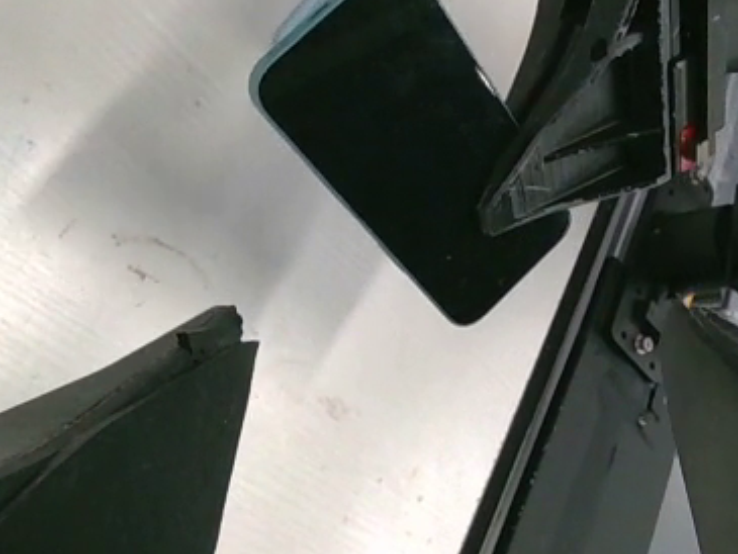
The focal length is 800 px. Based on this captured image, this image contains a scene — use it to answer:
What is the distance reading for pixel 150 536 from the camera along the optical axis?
0.351 ft

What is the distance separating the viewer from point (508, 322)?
0.502 meters

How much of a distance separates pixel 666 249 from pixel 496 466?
0.221m

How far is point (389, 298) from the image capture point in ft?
1.466

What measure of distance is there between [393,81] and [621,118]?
0.317ft

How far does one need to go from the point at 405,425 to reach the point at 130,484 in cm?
35.1

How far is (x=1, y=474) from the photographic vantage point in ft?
0.252

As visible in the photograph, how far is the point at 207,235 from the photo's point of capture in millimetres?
388

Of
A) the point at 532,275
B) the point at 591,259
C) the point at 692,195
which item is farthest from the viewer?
the point at 692,195

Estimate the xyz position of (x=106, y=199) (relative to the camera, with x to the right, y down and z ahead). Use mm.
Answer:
(-114, -35, 362)

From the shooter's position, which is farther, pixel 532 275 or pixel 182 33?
pixel 532 275

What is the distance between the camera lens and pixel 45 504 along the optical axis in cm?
8.1

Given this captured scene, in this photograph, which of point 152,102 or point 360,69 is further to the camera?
point 152,102

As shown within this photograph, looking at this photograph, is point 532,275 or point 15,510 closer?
point 15,510

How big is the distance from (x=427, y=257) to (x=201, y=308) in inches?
4.80

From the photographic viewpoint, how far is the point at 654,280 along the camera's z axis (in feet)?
1.927

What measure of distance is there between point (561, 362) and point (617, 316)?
0.061 m

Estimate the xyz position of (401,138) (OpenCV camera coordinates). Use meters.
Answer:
(0.012, -0.052, 0.293)

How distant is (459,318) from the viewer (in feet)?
1.101

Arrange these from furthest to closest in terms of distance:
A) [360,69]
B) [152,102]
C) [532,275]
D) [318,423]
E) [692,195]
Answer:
1. [692,195]
2. [532,275]
3. [318,423]
4. [152,102]
5. [360,69]

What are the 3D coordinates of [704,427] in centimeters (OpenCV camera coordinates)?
(5.3, 2.4, 12.1)

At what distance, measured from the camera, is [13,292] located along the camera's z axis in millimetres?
335

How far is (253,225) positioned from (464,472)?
18.9 centimetres
